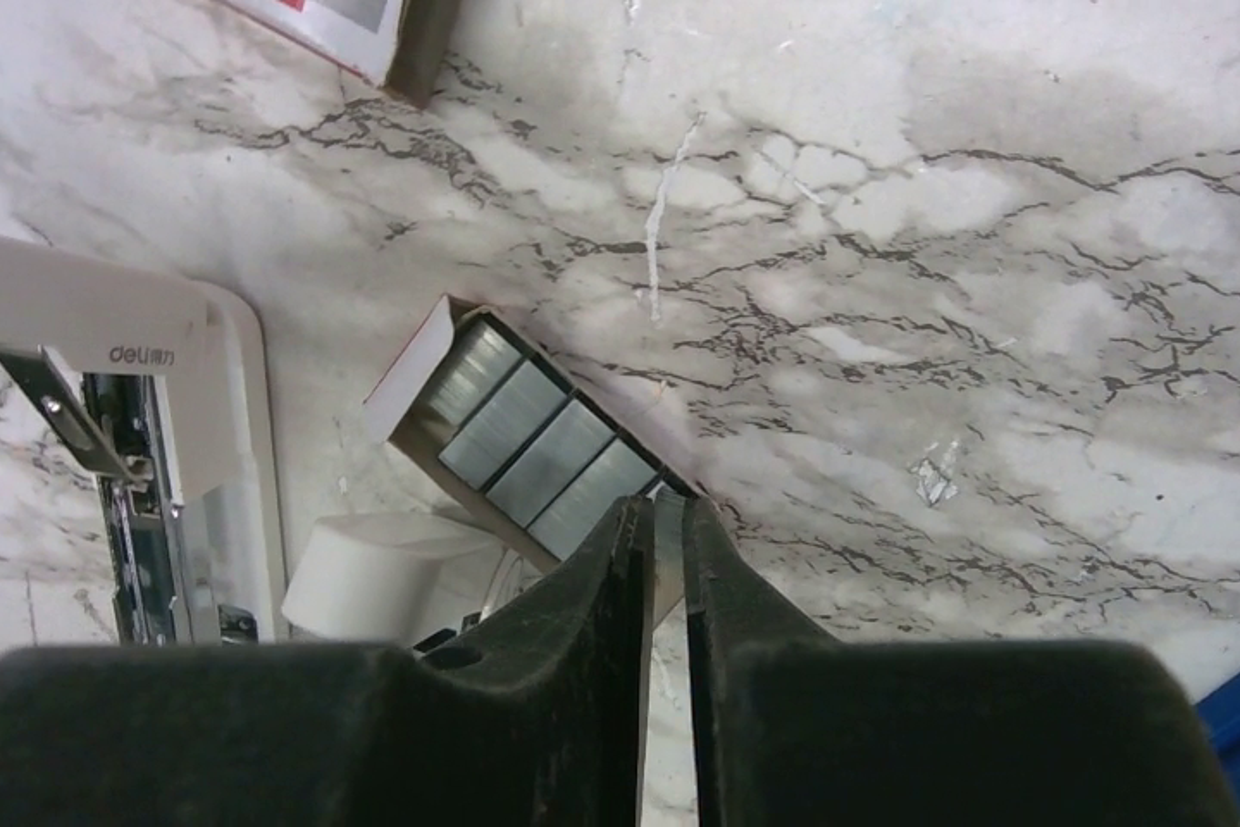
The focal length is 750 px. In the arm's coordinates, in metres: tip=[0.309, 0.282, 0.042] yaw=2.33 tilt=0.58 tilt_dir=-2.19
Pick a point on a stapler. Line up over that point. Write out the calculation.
Stapler: at (164, 429)
Spot straight below the gripper: (684, 465)
Offset right in the picture: about -0.105 m
Offset up in the picture: about 0.014 m
Picture right, in the arm's axes = (cos(yaw), sin(yaw)) = (cos(2.33), sin(2.33)) = (-0.688, 0.725)
Picture up, in the arm's axes = (-sin(yaw), cos(yaw)) = (-0.725, -0.688)
Move = offset right * picture right + offset up * picture up = -0.105 * (-0.688, 0.725) + 0.014 * (-0.725, -0.688) = (0.062, -0.086) m
Goal = tip + move = (0.309, 0.282) + (0.062, -0.086) = (0.371, 0.196) m
Length of the move = sqrt(0.062^2 + (-0.086)^2) = 0.106 m
Lined up before moving (within 0.02 m)? 0.106 >= 0.02, so no
